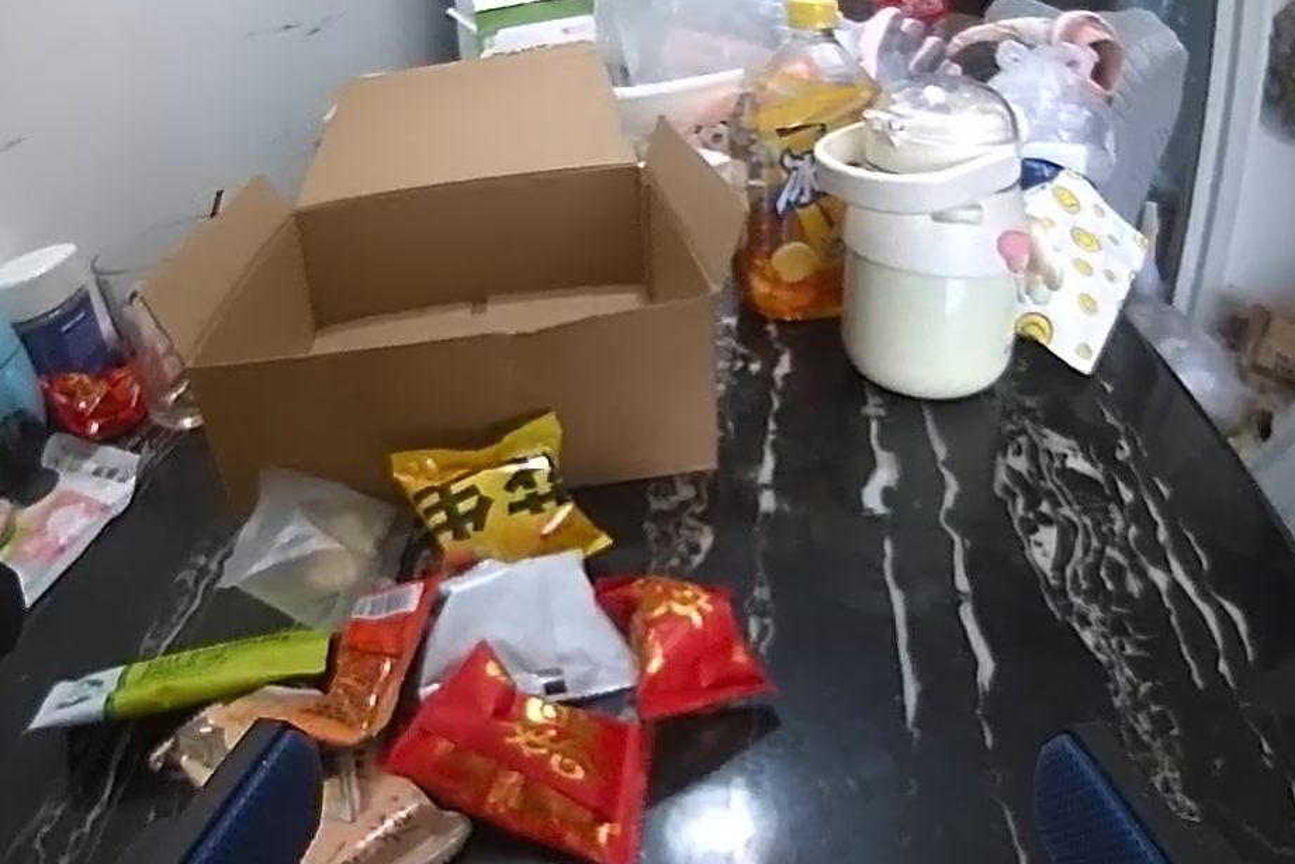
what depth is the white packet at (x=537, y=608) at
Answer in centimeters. The camera is 29.4 centimeters from the white packet at (x=537, y=608).
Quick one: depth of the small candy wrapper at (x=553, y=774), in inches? Depth: 9.5 inches.
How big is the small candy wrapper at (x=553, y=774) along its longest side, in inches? Around 2.9 inches long.
